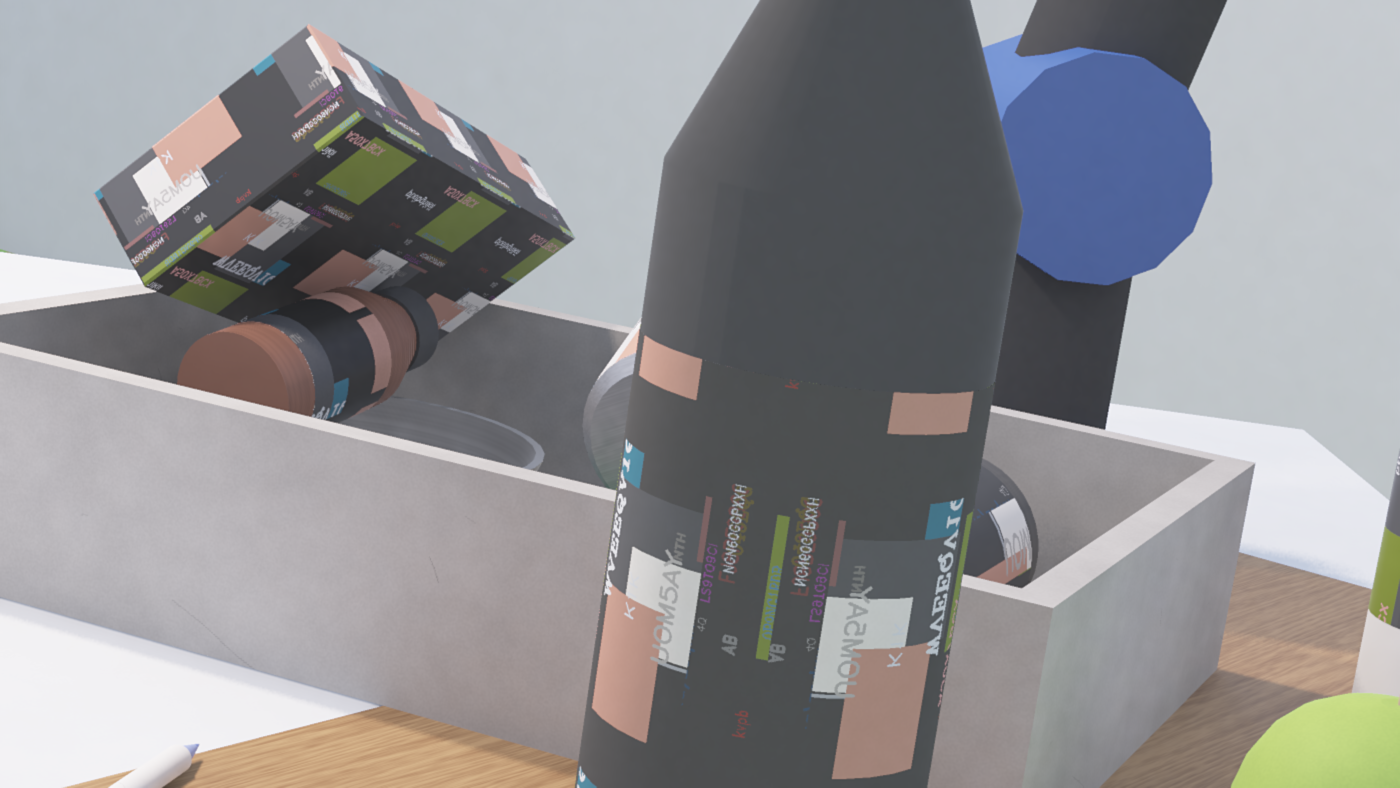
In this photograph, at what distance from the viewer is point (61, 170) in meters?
5.05

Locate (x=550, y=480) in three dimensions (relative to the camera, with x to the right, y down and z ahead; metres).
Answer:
(-0.042, 0.024, 0.741)

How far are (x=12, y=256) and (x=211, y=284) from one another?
0.57m

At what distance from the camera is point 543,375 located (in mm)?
1010

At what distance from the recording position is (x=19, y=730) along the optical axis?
2.306 ft

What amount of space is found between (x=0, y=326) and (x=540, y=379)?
224 mm

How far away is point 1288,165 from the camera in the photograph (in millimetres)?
3349

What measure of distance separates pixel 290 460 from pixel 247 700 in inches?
2.74

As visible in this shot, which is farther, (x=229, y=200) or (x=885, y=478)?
(x=229, y=200)

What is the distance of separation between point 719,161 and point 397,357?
37.9 cm

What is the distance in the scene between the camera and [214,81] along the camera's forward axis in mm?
4737

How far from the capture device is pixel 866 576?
0.54 metres

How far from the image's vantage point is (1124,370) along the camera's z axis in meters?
3.52

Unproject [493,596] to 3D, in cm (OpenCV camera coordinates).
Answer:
(-5.8, 5.7, 74.6)

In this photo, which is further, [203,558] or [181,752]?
[203,558]

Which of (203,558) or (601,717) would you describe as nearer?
(601,717)

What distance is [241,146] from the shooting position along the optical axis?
33.04 inches

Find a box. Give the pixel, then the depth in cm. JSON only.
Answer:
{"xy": [329, 194], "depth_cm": 85.7}
